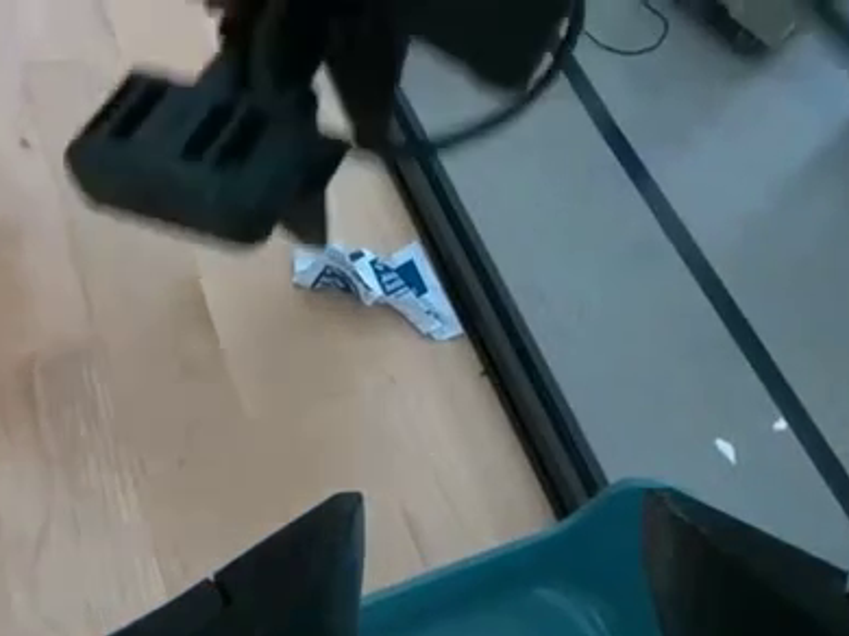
How far does the hand have to reach forward to get level with the teal tray located at (484, 634)?
[1] 26 cm
[2] 57 cm
[3] 123 cm
[4] 12 cm
4
From the hand camera, give the teal tray located at (484, 634)'s vertical offset from the gripper centerline.
[1] up: 12 cm
[2] down: 12 cm
2
